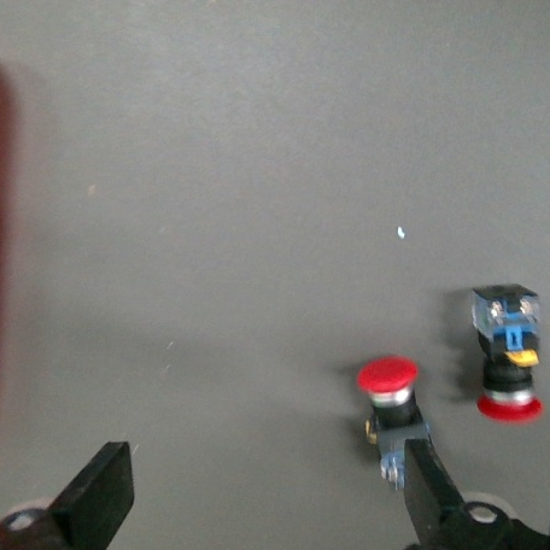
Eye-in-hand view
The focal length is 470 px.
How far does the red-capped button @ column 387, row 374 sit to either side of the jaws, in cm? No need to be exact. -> It's 7 cm right.
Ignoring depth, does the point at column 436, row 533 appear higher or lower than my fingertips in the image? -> The point at column 436, row 533 is lower in the image.
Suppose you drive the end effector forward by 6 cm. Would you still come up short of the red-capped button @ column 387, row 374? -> yes
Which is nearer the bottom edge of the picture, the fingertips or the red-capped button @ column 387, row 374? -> The fingertips are nearer the bottom of the picture than the red-capped button @ column 387, row 374.
